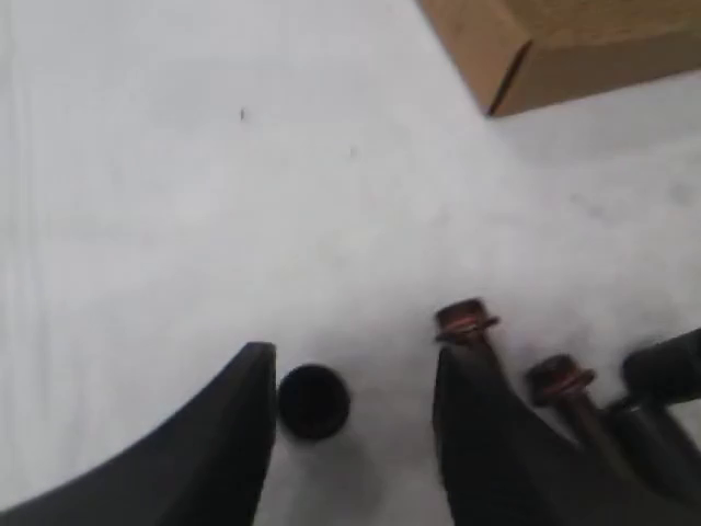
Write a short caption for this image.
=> A gripper reaches toward small dark parts on a pale surface near a cardboard box.
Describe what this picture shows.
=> A blurry view from above shows two dark gripper fingers over a pale surface, with a small round black object between them, some reddish-brown bolt-like pieces and black parts to the right, and part of a brown cardboard box at the top right.
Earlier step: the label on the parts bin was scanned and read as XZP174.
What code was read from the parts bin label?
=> XZP174
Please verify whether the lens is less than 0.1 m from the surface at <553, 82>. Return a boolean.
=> false
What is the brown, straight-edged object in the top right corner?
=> It looks like part of a cardboard box.
